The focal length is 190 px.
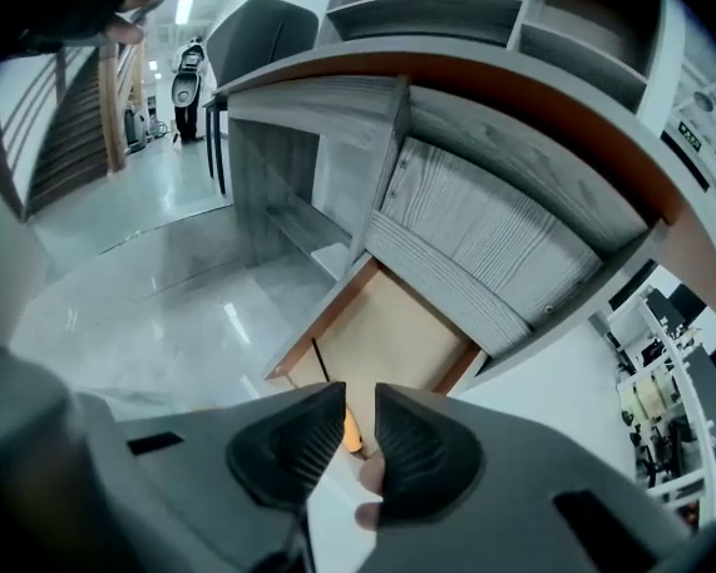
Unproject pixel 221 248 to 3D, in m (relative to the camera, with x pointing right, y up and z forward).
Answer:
(-0.584, 0.163, 0.707)

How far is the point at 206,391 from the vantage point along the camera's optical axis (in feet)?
1.549

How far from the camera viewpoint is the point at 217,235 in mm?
660

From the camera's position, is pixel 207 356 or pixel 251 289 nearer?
pixel 207 356

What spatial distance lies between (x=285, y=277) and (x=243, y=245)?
231mm

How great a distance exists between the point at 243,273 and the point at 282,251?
0.692 feet

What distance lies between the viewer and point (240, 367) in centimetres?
55.4

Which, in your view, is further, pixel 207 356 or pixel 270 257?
pixel 270 257

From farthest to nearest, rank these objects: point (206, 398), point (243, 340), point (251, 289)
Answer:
point (251, 289) > point (243, 340) > point (206, 398)

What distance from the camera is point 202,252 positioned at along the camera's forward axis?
65.8cm

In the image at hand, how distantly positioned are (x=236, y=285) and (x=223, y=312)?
0.144 metres

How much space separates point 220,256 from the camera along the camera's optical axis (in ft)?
2.373

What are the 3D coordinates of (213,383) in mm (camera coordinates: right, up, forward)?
(-479, -315, 497)

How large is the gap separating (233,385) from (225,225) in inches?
23.58

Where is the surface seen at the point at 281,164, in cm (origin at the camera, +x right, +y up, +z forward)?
(-28.0, 44.3, 59.9)

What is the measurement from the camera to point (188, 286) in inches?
27.08

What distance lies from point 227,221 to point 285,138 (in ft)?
1.259

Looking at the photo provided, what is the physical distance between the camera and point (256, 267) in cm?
83.9

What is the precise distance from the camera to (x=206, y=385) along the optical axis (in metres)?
0.485

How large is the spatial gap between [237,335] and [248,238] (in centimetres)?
39.4

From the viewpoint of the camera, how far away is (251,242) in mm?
743

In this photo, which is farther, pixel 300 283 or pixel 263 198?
pixel 300 283

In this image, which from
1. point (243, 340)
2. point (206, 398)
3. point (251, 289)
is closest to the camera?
point (206, 398)
